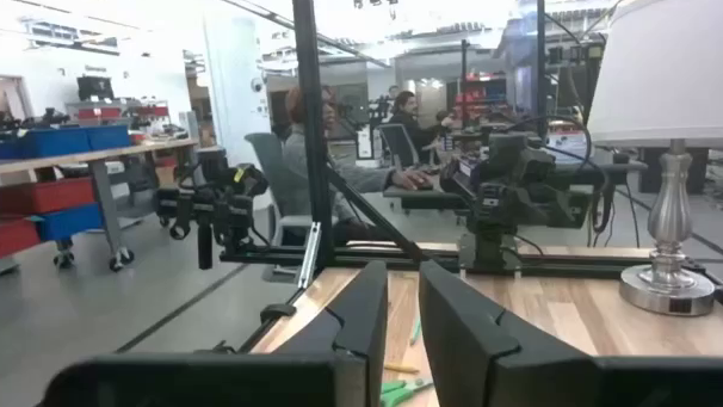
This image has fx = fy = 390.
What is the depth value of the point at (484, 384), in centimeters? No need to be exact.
approximately 6cm
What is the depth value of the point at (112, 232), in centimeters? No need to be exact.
approximately 323cm
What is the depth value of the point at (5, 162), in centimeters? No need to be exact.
approximately 258cm
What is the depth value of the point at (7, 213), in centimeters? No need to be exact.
approximately 282cm
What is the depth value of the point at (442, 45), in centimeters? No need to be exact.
approximately 411cm
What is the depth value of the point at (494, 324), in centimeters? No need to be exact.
approximately 7cm
